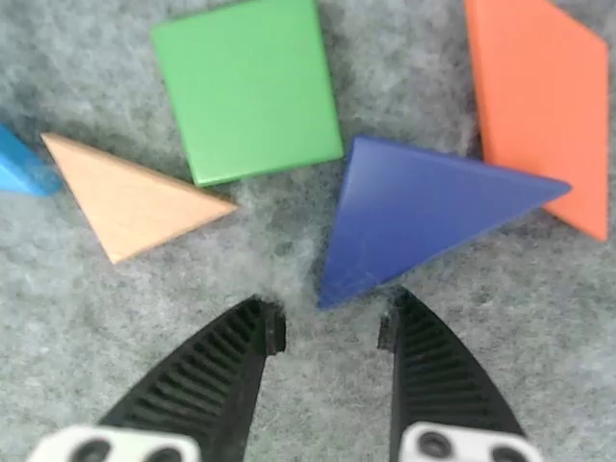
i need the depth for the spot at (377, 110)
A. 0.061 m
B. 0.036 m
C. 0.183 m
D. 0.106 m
D. 0.106 m
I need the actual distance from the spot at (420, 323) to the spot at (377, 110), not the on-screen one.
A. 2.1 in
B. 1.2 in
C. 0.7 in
A. 2.1 in
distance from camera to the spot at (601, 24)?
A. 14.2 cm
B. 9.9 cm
B. 9.9 cm
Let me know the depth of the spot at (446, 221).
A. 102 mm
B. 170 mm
A. 102 mm
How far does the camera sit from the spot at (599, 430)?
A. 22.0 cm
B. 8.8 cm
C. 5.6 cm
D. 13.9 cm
D. 13.9 cm
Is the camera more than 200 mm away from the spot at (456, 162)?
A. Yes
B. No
B. No
